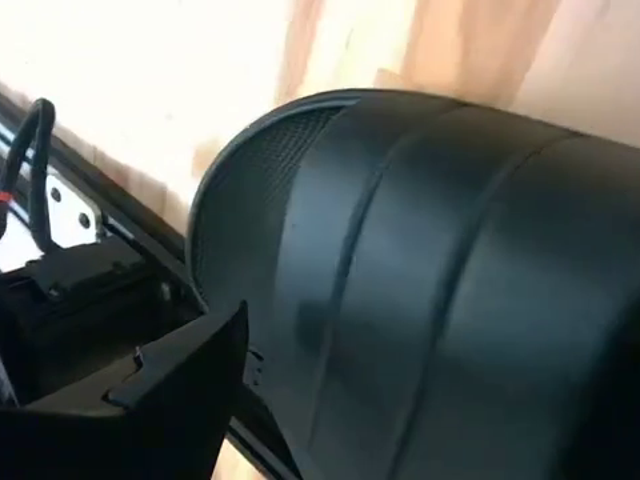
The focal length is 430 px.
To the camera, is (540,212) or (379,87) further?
(379,87)

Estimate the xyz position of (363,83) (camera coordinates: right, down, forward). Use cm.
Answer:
(1.5, -5.2, 14.3)

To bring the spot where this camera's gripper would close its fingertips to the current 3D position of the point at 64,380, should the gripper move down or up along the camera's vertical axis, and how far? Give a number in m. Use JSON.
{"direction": "down", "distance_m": 0.039}

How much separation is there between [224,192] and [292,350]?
0.223ft

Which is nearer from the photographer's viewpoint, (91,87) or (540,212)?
(540,212)

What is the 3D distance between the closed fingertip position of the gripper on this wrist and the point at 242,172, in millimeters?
72

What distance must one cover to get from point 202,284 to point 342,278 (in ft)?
0.32

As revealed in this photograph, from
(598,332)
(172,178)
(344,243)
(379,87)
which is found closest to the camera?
(598,332)

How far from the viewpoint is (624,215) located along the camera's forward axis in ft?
0.23

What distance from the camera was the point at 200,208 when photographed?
0.539 feet

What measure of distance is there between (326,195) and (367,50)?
0.223 feet

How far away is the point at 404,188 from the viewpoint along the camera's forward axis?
8.7 centimetres

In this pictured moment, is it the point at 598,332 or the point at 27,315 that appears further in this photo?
the point at 27,315

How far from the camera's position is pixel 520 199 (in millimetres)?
77

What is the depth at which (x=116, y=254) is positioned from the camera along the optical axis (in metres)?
0.21

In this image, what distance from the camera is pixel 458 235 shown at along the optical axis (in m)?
0.08

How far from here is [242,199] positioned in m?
0.15

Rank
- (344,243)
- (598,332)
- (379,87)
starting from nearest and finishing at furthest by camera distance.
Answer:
(598,332), (344,243), (379,87)

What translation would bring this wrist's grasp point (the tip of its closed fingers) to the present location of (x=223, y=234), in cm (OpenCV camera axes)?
(-5.0, -2.2, 5.2)

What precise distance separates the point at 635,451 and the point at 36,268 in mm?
210

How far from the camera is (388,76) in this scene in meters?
0.14

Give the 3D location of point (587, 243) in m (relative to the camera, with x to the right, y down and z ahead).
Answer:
(0.045, 0.001, 0.070)

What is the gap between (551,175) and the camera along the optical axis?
0.256ft

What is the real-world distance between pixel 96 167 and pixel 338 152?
204 mm

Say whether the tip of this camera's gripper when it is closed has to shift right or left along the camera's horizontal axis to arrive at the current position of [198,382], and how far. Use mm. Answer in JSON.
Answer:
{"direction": "left", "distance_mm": 37}

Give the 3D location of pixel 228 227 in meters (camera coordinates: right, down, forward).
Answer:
(-0.033, -0.005, 0.158)

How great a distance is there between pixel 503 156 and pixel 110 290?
6.98 inches
